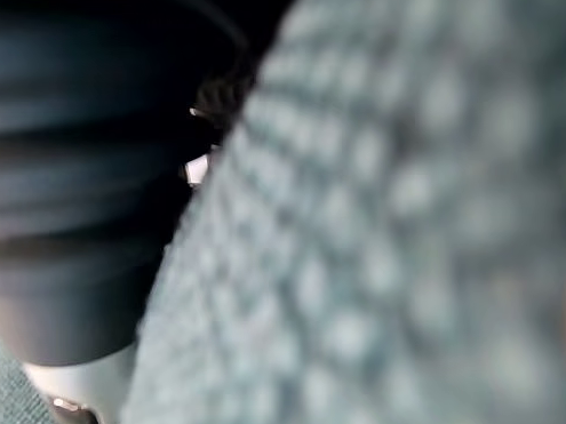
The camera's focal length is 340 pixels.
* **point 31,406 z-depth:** 104 mm
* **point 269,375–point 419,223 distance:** 41 mm
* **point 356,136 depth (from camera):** 71 mm
